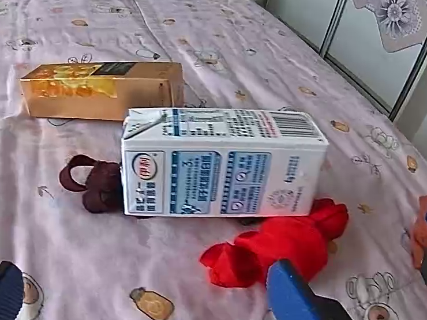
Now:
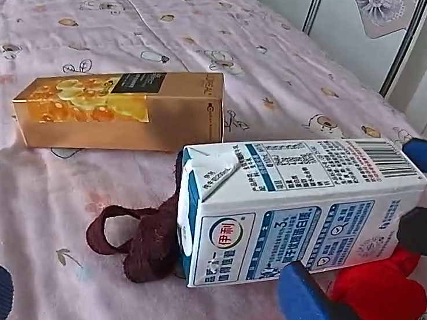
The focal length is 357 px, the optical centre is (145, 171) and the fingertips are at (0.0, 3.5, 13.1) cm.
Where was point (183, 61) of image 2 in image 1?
[172, 58]
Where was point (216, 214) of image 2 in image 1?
[134, 149]
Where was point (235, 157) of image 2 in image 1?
[159, 115]
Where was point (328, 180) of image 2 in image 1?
[226, 133]
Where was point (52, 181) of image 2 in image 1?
[43, 141]
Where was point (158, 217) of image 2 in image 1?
[114, 165]
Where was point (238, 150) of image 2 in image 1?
[164, 111]
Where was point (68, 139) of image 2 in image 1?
[61, 111]
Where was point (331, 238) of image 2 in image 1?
[238, 184]
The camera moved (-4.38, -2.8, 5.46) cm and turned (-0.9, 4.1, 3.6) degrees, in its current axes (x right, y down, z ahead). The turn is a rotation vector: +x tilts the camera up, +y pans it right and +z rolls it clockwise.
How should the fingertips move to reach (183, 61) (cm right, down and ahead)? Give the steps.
In image 1: (172, 58)
Lens distortion: small
Without the rotation = (172, 58) rotated by (0.9, -4.1, -3.6) degrees = (139, 51)
Disparity in x = 139 - 183 = -44 px
Pixels from centre = 139 - 145 = -6 px
Depth = (focal length * move right - pixels from centre * move ahead) / disparity = (357 * (-4.38) - (-6) * 5.46) / (-44) = (-1563.66 - (-32.76)) / (-44) = -1530.9 / (-44) = 34.8 cm
Right of the camera: about 3.8 cm
Down from the camera: about -11.2 cm
From the fingertips = (right, down, depth) - fingertips = (3.8, -11.2, 34.8) - (0.0, 3.5, 13.1) = (3.8, -14.7, 21.7) cm
Would the fingertips close on that exact spot? no
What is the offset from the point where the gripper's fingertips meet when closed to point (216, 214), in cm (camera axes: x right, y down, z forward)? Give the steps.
In image 1: (134, 149)
Lens distortion: small
Without the rotation = (134, 149) rotated by (0.9, -4.1, -3.6) degrees = (107, 145)
Disparity in x = 107 - 216 = -109 px
Pixels from centre = 107 - 145 = -38 px
Depth = (focal length * move right - pixels from centre * move ahead) / disparity = (357 * (-4.38) - (-38) * 5.46) / (-109) = (-1563.66 - (-207.48)) / (-109) = -1356.18 / (-109) = 12.4 cm
Right of the camera = (x - centre x) * depth / focal length = (216 - 145) * 12.4 / 357 = 2.5 cm
Down from the camera = (y - centre y) * depth / focal length = (214 - 171) * 12.4 / 357 = 1.5 cm
From the fingertips = (right, down, depth) - fingertips = (2.5, 1.5, 12.4) - (0.0, 3.5, 13.1) = (2.5, -2.0, -0.7) cm
Would the fingertips close on that exact spot? no
